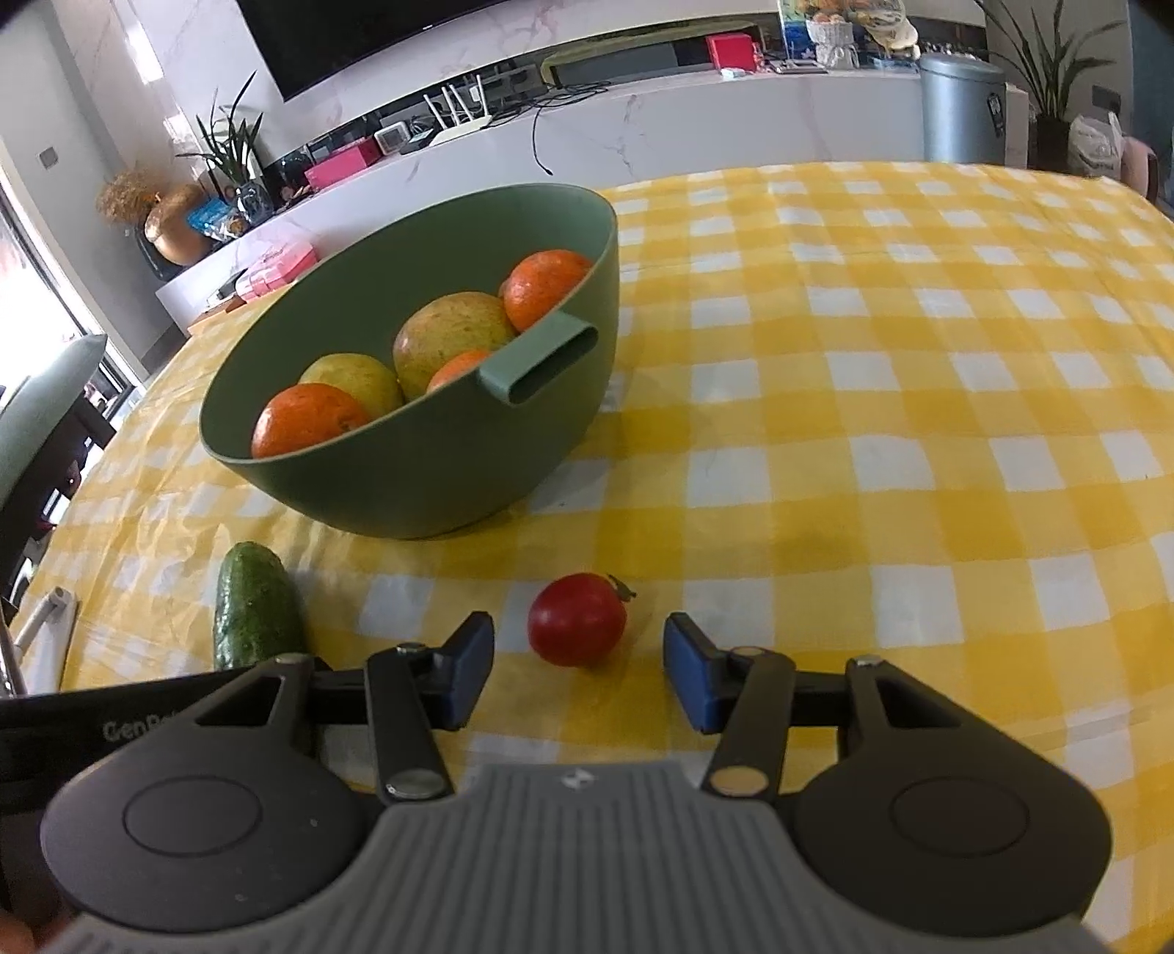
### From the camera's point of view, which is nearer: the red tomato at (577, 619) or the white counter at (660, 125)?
The red tomato sits closer.

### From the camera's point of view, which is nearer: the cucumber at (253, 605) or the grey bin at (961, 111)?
The cucumber sits closer.

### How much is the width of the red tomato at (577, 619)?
Best guess: 29 mm.

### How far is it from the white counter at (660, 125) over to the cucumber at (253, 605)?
About 1571 mm.

